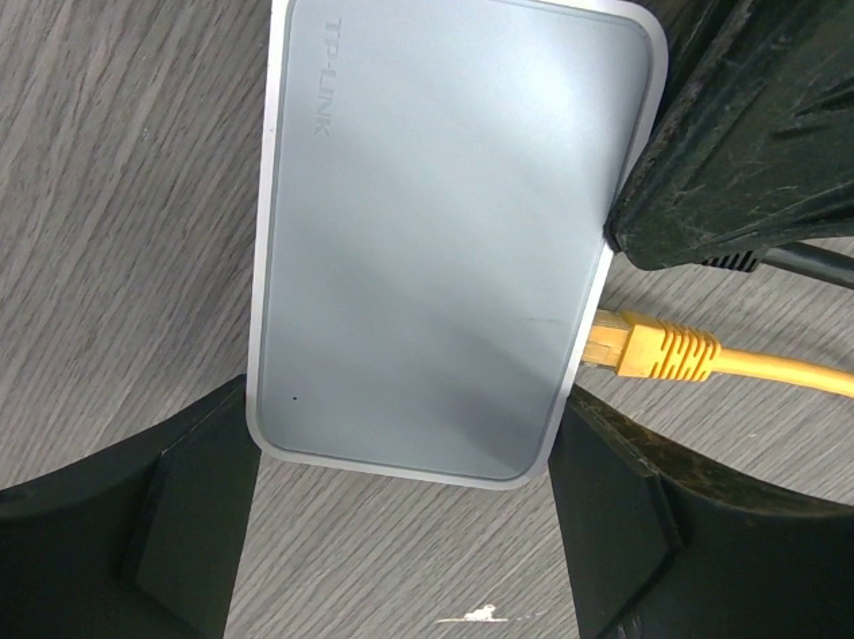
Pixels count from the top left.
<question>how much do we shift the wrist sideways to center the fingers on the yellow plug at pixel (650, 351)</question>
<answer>5.6 cm to the right.</answer>
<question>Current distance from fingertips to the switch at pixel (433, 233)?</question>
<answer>5.2 cm.</answer>
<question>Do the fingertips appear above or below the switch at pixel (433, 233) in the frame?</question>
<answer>Below.</answer>
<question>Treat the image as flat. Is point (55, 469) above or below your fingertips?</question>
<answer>Below.</answer>
